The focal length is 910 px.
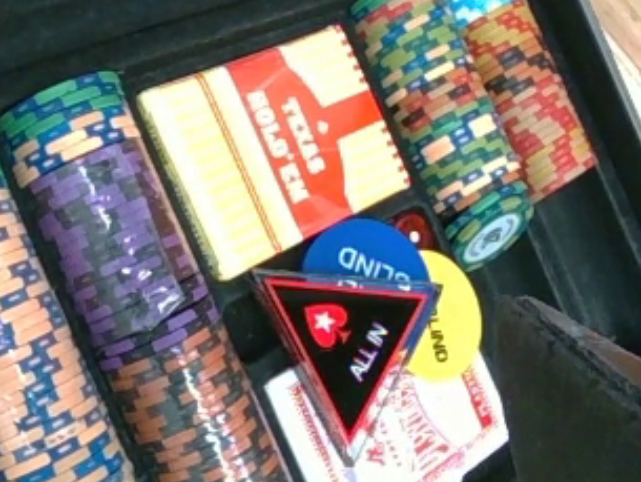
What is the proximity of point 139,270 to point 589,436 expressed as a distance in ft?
0.529

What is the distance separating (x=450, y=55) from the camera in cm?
34.2

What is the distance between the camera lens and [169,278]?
255 mm

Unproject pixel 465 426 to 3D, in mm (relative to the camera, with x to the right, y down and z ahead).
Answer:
(51, 66, 337)

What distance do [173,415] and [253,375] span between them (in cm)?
4.4

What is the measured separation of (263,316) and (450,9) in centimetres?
14.0

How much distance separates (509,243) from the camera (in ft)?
1.244

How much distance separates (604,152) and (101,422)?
258 mm

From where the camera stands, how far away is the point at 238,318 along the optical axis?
0.297m

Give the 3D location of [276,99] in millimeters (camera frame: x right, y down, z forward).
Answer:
(-16, -49, 313)

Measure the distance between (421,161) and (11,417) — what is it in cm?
18.6

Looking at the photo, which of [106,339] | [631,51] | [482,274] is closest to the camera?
[106,339]

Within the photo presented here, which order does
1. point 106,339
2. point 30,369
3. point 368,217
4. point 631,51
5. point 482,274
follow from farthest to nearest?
point 631,51, point 482,274, point 368,217, point 106,339, point 30,369

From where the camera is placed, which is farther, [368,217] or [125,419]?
[368,217]

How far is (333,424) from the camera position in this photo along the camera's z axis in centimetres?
29.4

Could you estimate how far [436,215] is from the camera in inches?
13.90

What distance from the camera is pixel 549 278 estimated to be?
0.382 meters

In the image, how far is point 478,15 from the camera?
36.7 cm

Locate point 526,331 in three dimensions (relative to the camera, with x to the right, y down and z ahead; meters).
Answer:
(0.029, 0.013, 0.137)

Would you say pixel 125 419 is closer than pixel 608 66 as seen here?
Yes

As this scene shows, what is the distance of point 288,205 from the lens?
1.011ft

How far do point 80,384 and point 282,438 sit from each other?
0.080 meters

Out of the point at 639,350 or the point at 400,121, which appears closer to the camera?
the point at 400,121
